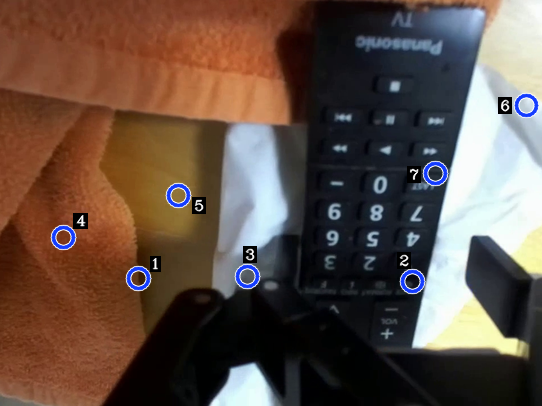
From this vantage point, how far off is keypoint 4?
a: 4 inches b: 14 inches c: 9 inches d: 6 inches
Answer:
d
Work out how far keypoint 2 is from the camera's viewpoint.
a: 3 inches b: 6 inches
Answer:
b
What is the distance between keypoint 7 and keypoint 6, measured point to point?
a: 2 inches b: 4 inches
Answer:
a
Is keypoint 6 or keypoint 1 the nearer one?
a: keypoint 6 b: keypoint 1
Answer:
a
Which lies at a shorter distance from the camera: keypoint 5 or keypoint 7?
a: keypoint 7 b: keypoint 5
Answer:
a
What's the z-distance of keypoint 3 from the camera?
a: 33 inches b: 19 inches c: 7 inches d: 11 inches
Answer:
c
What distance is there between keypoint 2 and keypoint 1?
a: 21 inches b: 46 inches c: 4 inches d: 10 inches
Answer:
c
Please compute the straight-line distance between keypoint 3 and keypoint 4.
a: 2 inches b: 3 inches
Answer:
b
